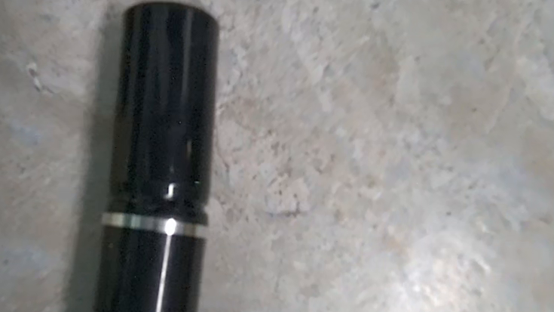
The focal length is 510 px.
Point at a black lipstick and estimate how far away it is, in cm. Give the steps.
Pixel: (157, 226)
Endpoints: (104, 223), (205, 235)
Size in the image = sqrt((205 - 104)**2 + (235 - 223)**2) = 102 px
Actual size ~ 1.9 cm
Depth = focal length * actual size / size in the image = 510 * 1.9 / 102 = 9.5 cm
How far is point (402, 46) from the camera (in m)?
0.119
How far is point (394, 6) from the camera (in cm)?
11.9
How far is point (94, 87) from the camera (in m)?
0.112
